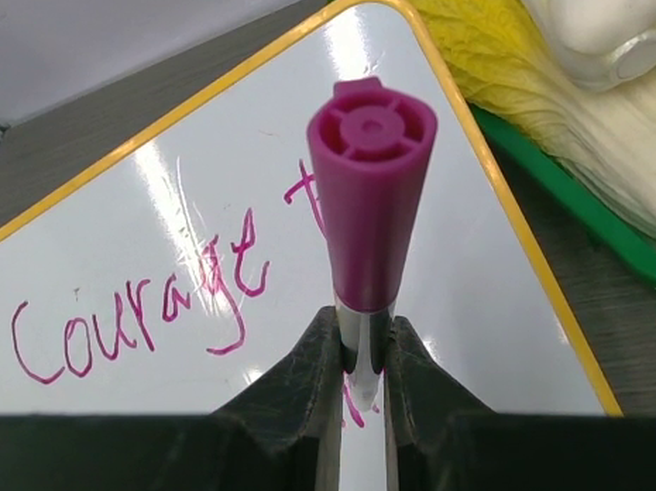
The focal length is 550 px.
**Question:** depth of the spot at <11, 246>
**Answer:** approx. 30.3 cm

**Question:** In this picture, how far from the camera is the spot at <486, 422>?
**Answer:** approx. 3.4 cm

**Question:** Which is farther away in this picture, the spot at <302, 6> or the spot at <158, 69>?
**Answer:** the spot at <158, 69>

